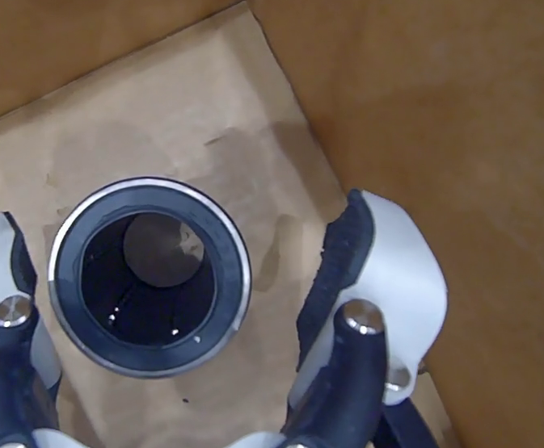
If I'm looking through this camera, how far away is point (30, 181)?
5.8 inches
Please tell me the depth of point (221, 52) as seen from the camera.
6.4 inches
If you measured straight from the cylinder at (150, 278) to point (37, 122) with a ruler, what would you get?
3.3 inches
